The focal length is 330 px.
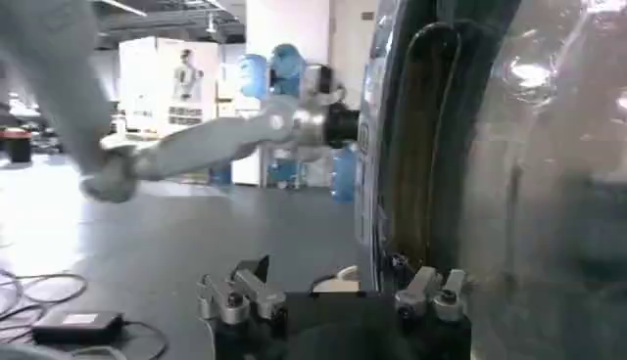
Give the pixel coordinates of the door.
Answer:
(431, 147)

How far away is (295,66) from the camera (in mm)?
3181

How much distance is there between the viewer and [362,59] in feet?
10.765
